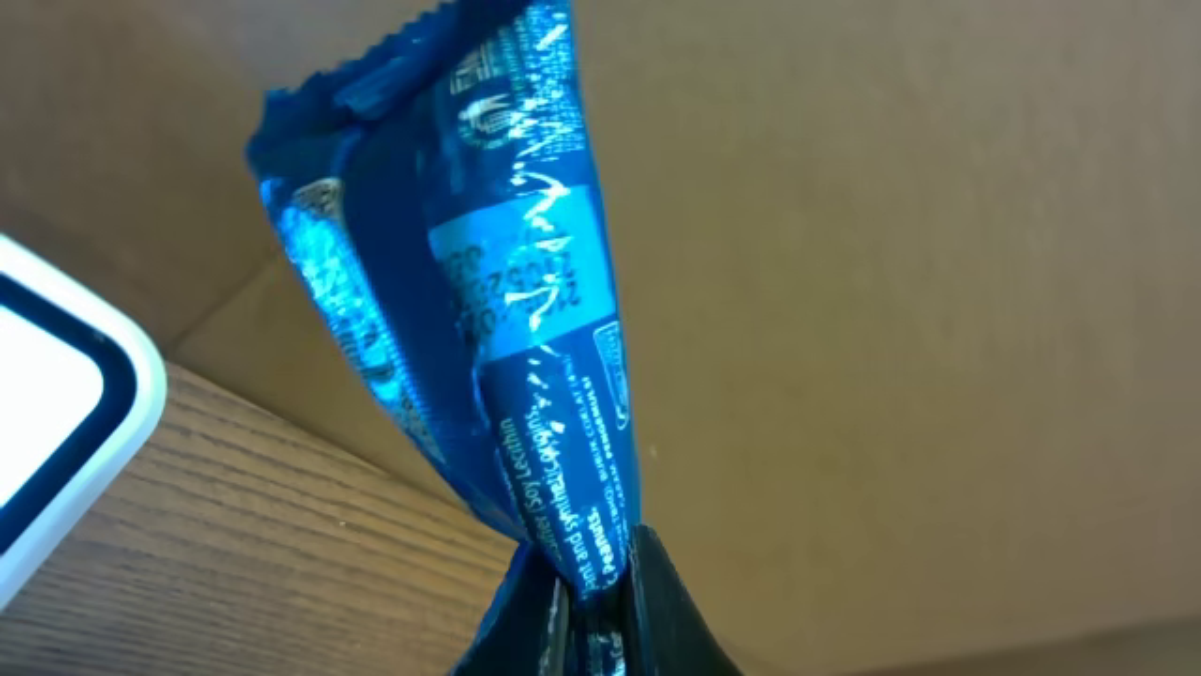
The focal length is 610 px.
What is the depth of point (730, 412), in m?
0.316
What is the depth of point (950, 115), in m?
0.204
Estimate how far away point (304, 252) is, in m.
0.077
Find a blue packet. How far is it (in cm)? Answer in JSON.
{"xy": [419, 156], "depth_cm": 6.8}
